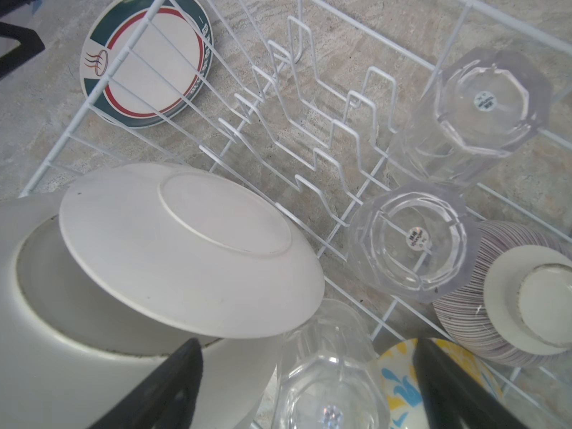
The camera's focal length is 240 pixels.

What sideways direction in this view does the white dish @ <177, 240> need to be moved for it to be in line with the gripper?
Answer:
Right.
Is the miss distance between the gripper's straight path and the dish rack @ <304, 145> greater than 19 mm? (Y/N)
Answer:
Y.
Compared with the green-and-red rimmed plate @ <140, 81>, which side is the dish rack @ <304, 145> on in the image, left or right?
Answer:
Right.
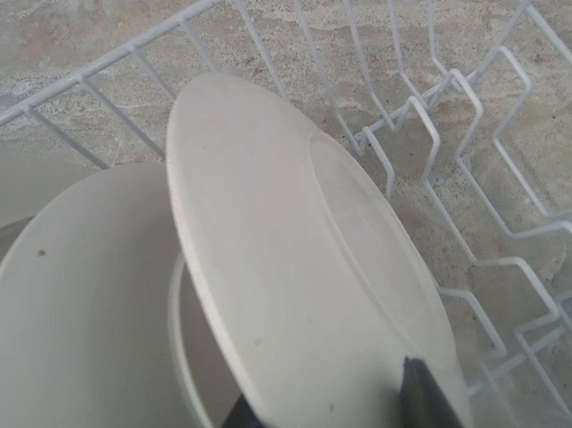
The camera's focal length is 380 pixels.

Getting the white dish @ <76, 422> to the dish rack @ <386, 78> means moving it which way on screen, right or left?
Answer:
Right.
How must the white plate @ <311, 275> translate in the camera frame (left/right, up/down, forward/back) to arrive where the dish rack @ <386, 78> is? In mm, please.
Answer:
Right by 41 mm; up by 87 mm; forward by 185 mm.
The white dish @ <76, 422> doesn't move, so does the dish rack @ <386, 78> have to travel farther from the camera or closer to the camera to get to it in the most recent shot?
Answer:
Closer.
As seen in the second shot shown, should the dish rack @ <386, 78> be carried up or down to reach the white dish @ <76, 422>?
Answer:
Down.
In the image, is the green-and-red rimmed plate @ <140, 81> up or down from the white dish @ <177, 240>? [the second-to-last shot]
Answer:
Up.
